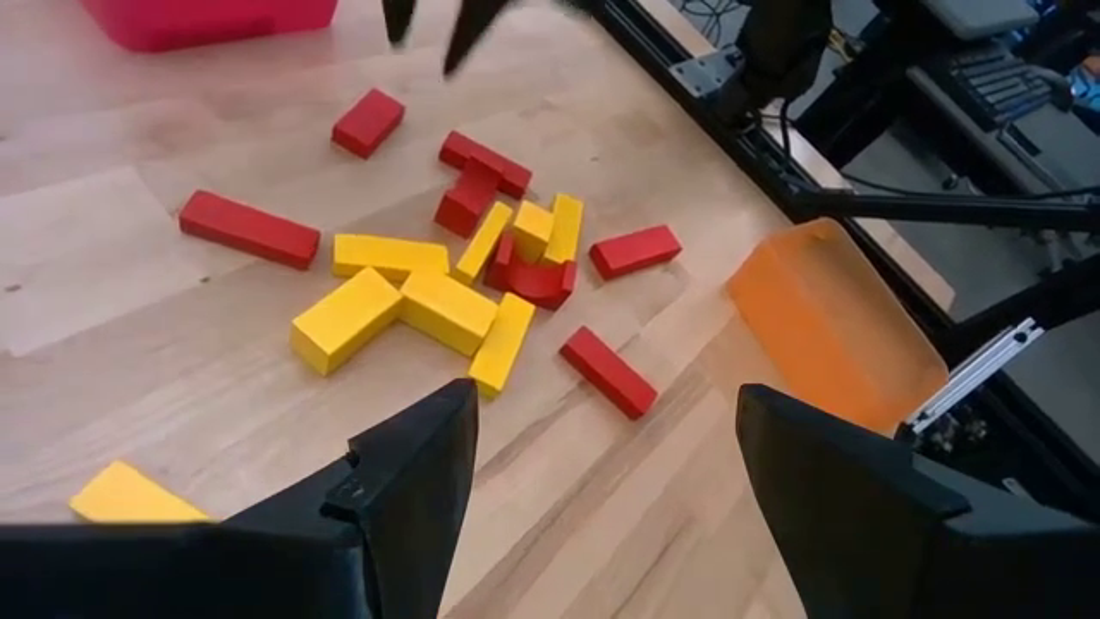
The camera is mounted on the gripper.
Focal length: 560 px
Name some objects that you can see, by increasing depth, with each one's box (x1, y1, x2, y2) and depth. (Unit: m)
1. yellow block: [69, 461, 210, 523], 0.252 m
2. yellow block: [290, 268, 402, 375], 0.314 m
3. red block: [179, 191, 320, 270], 0.332 m
4. yellow block: [400, 272, 497, 356], 0.352 m
5. yellow block: [468, 292, 535, 399], 0.361 m
6. yellow block: [332, 234, 449, 284], 0.371 m
7. yellow block: [452, 203, 512, 285], 0.384 m
8. red block: [560, 327, 657, 420], 0.401 m
9. red block: [485, 230, 516, 292], 0.403 m
10. red block: [435, 156, 500, 237], 0.413 m
11. red block: [332, 89, 404, 158], 0.415 m
12. yellow block: [514, 201, 553, 263], 0.420 m
13. red block: [507, 256, 576, 311], 0.420 m
14. yellow block: [543, 193, 584, 265], 0.441 m
15. red block: [438, 131, 533, 199], 0.449 m
16. orange plastic bin: [729, 218, 949, 433], 0.450 m
17. red block: [590, 225, 681, 280], 0.463 m
18. black keyboard: [926, 45, 1052, 131], 1.011 m

